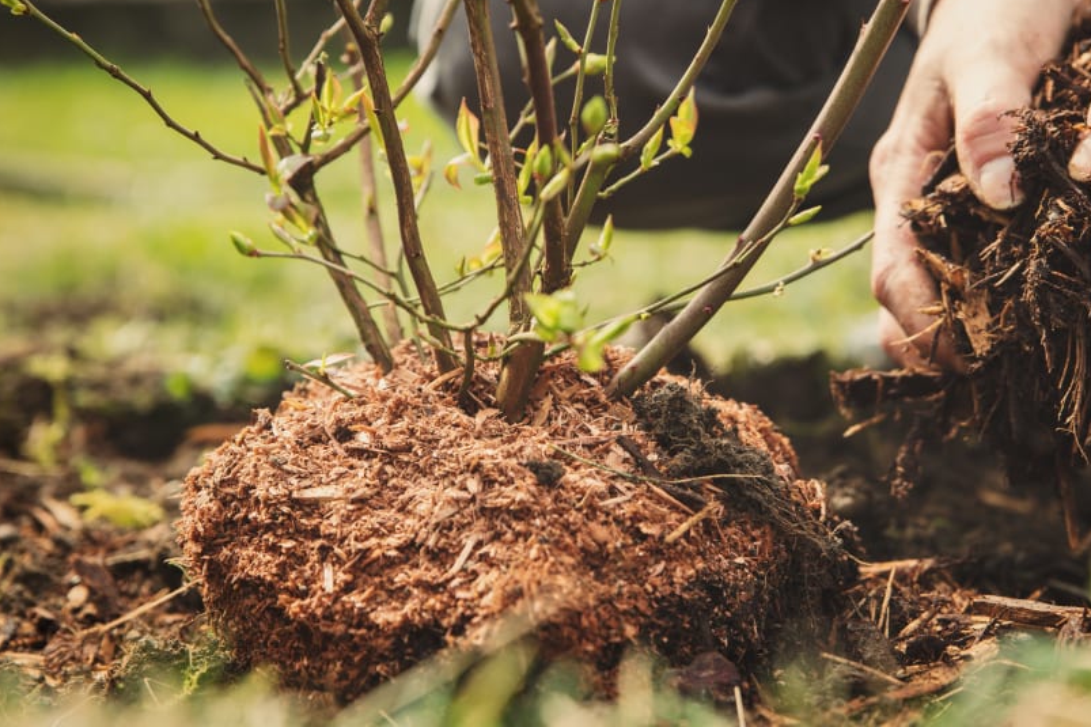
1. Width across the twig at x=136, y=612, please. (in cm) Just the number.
0.3
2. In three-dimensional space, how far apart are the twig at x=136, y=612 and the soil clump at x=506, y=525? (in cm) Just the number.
16.0
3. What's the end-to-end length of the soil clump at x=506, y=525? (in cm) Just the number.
18.9
